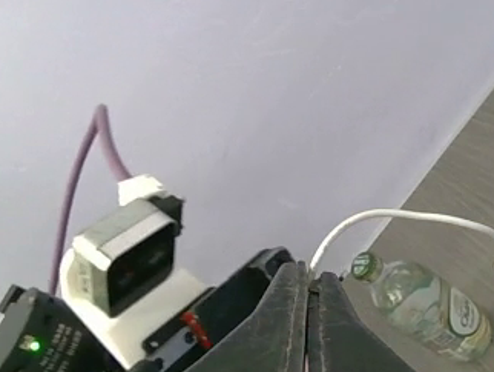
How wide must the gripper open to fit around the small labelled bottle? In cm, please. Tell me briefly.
Edge to edge, the small labelled bottle spans 6.0 cm.

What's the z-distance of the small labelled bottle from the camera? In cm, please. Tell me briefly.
The small labelled bottle appears at a camera distance of 54.8 cm.

